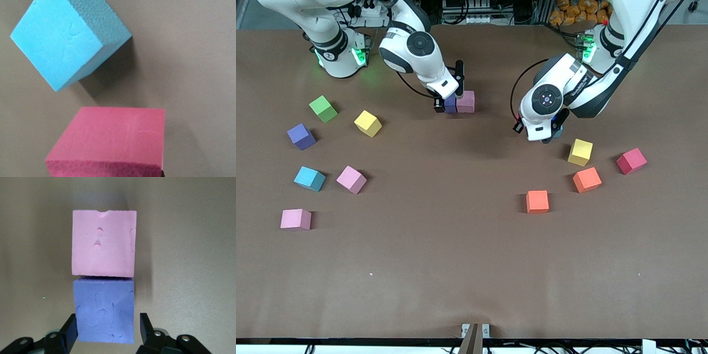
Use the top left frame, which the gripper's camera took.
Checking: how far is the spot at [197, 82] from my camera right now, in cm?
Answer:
Around 20.3 centimetres
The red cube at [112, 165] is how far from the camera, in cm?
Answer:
Around 11.5 centimetres
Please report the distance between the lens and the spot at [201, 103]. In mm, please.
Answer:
Around 208 millimetres
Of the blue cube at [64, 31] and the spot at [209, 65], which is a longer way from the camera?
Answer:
The spot at [209, 65]
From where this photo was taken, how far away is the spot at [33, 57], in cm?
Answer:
Around 18.4 centimetres
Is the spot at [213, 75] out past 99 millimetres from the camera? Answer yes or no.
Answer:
Yes
